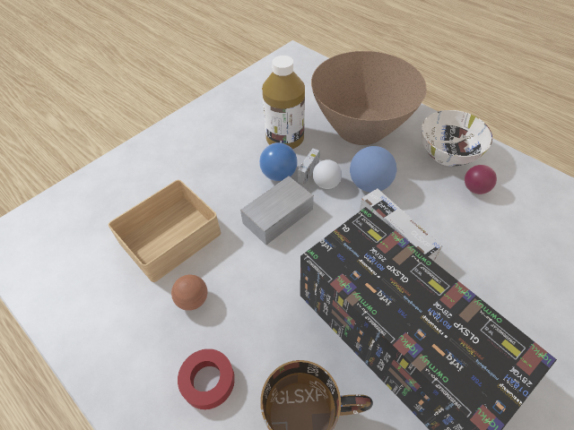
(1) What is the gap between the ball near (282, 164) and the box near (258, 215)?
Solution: Roughly 0.007 m.
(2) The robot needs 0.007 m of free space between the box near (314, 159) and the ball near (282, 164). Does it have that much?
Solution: No.
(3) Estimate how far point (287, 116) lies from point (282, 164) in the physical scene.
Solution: Roughly 0.080 m.
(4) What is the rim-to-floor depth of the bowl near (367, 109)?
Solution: Roughly 0.082 m.
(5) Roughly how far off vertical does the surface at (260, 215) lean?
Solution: Roughly 90°.
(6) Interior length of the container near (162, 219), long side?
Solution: Roughly 0.110 m.
